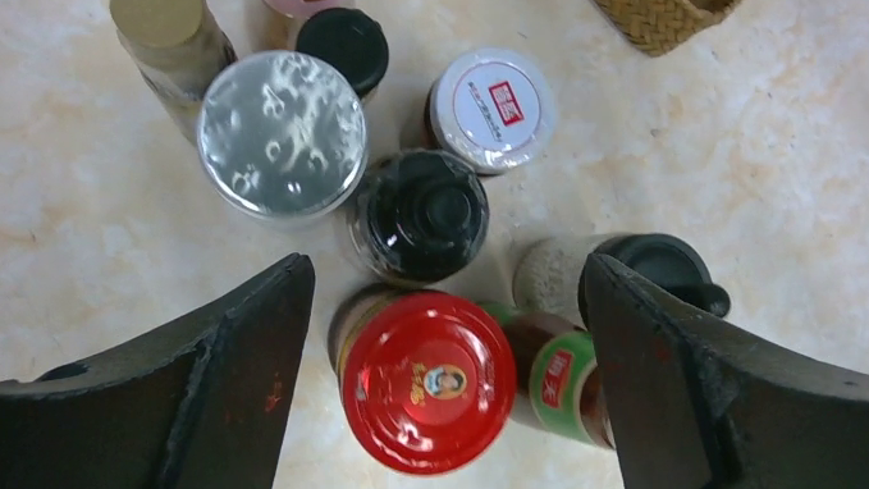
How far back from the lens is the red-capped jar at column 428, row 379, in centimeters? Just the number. 20
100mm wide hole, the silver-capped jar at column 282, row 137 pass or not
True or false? true
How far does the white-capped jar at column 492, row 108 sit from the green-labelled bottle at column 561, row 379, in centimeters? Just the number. 13
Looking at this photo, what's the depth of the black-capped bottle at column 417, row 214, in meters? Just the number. 0.21
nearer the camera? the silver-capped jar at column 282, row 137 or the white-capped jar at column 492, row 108 silver-capped jar
